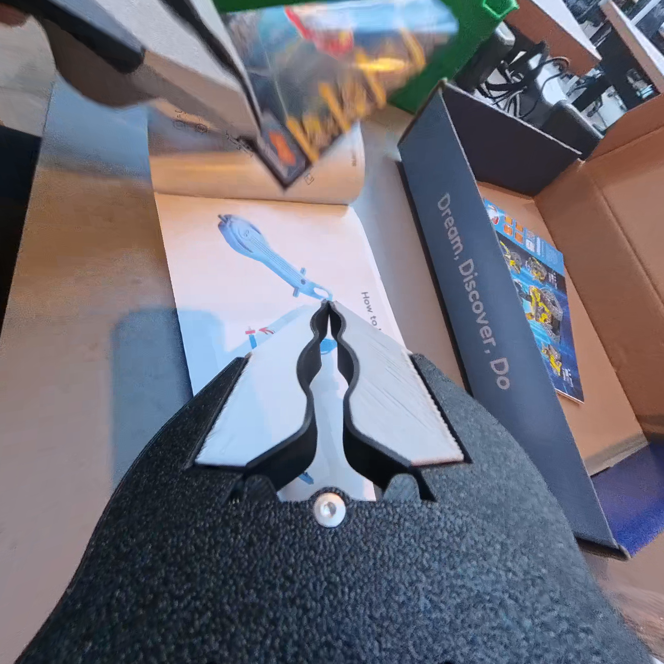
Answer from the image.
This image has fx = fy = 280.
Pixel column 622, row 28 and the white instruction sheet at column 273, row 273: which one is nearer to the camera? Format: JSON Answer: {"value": "white instruction sheet at column 273, row 273"}
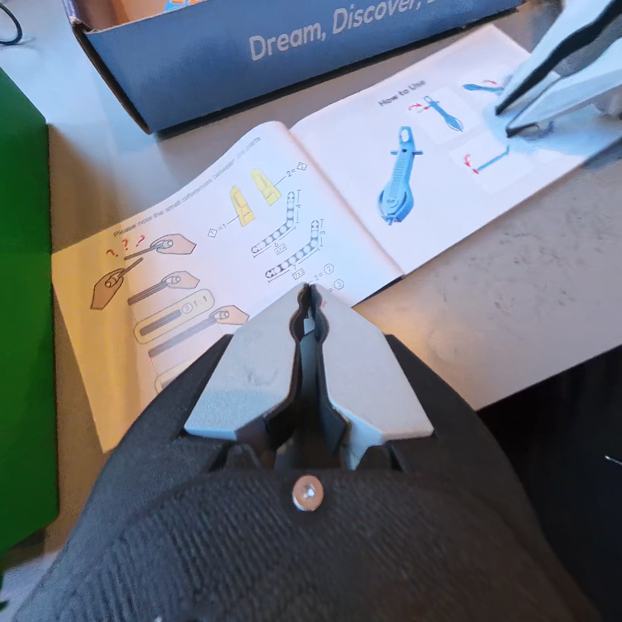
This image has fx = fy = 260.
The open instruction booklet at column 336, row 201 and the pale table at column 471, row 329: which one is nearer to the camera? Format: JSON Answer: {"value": "pale table"}
